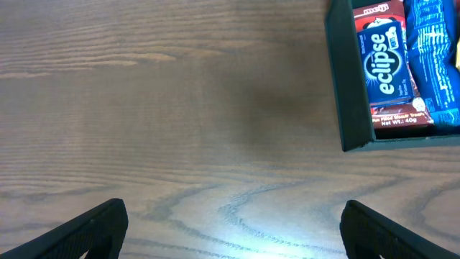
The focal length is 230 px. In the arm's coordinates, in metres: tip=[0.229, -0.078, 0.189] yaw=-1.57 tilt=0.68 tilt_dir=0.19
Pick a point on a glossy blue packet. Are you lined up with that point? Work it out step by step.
Glossy blue packet: at (430, 14)
Spot straight below the gripper: (254, 190)
Offset right in the picture: about 0.179 m
Offset up in the picture: about 0.177 m
Picture right, in the arm's axes = (cos(yaw), sin(yaw)) = (cos(-1.57), sin(-1.57)) = (0.001, -1.000)
Picture up, in the arm's axes = (-sin(yaw), cos(yaw)) = (1.000, 0.001)
Move = offset right * picture right + offset up * picture up = 0.179 * (0.001, -1.000) + 0.177 * (1.000, 0.001) = (0.177, -0.179) m
New position = tip + move = (0.229, -0.078) + (0.177, -0.179) = (0.406, -0.257) m
Length of the move = sqrt(0.177^2 + (-0.179)^2) = 0.252 m
Lined up (within 0.02 m)? 0.252 >= 0.02, so no
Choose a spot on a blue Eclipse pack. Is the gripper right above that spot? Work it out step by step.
Blue Eclipse pack: at (390, 92)
Spot straight below the gripper: (254, 190)
Offset right in the picture: about 0.128 m
Offset up in the picture: about 0.092 m
Picture right, in the arm's axes = (cos(yaw), sin(yaw)) = (cos(-1.57), sin(-1.57)) = (0.001, -1.000)
Picture up, in the arm's axes = (-sin(yaw), cos(yaw)) = (1.000, 0.001)
Move = offset right * picture right + offset up * picture up = 0.128 * (0.001, -1.000) + 0.092 * (1.000, 0.001) = (0.092, -0.128) m
New position = tip + move = (0.229, -0.078) + (0.092, -0.128) = (0.321, -0.206) m
Length of the move = sqrt(0.092^2 + (-0.128)^2) = 0.158 m
Lined up (within 0.02 m)? 0.158 >= 0.02, so no
